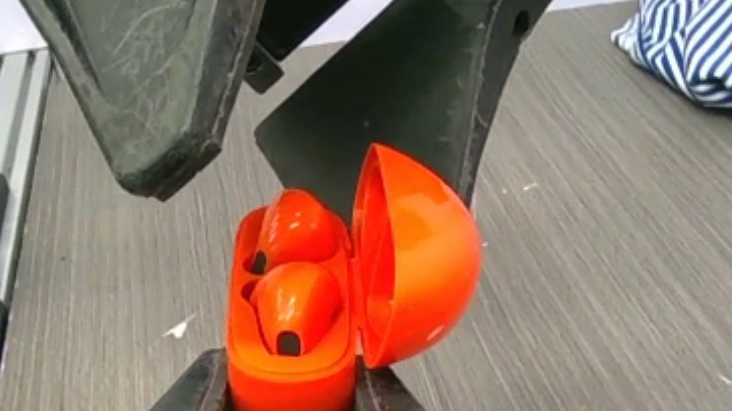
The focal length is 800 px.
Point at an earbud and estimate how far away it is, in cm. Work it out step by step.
Pixel: (295, 301)
Edge pixels: (285, 265), (313, 347)
Size in pixels = sqrt((313 - 285)^2 + (347 - 265)^2) = 87 px
True size: about 1.4 cm
Depth = focal length * true size / size in pixels = 800 * 1.4 / 87 = 12.9 cm
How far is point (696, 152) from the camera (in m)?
0.53
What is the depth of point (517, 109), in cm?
58.4
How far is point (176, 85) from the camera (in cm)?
10.0
